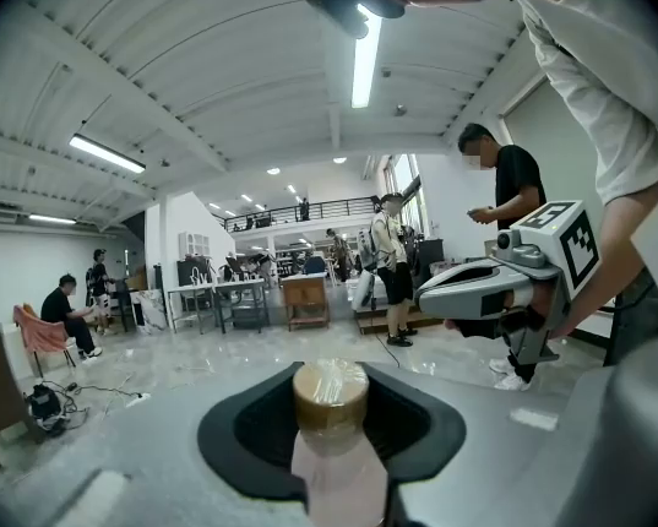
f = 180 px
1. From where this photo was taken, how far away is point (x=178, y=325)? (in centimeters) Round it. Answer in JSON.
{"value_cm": 263}
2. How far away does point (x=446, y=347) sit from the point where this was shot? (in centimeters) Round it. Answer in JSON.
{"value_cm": 143}
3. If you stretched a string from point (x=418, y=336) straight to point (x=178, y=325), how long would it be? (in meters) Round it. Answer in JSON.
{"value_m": 3.76}
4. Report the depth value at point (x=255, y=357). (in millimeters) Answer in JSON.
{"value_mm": 1638}
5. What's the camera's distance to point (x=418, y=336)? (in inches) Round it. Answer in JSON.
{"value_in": 70}
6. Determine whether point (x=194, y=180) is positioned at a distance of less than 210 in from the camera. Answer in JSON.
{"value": true}
